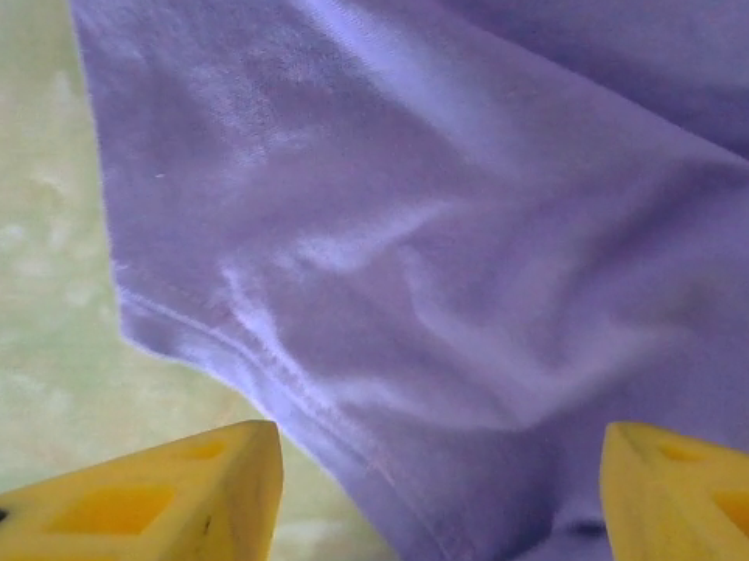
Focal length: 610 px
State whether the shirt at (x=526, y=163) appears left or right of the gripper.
right
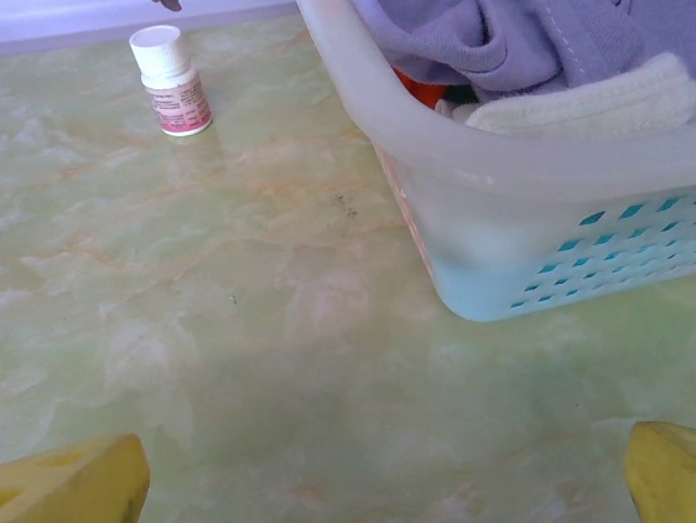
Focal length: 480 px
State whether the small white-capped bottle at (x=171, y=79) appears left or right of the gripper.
left
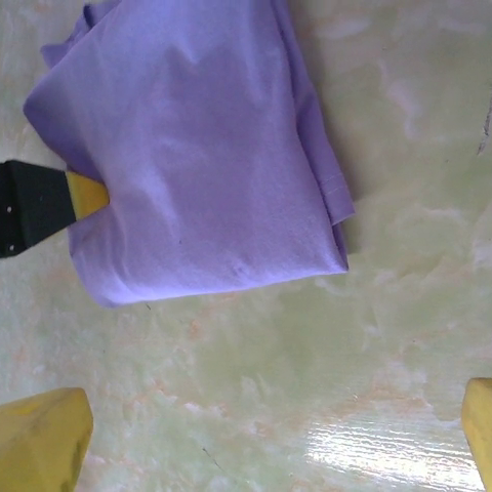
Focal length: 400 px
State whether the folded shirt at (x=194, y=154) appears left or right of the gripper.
left
